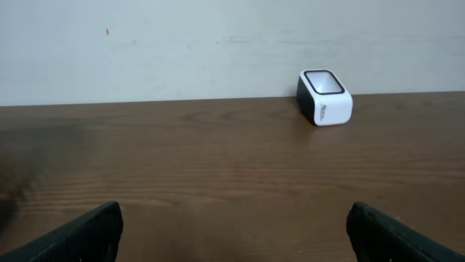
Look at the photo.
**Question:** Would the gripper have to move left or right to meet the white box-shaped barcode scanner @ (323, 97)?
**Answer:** Right!

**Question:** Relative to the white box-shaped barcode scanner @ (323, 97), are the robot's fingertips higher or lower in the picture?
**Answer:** The robot's fingertips are lower in the picture.

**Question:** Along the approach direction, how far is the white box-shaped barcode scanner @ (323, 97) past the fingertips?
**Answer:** Close to 0.380 meters.

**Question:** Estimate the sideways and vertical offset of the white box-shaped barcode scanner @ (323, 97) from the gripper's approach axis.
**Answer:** Go 0.178 meters to the right and 0.073 meters down.

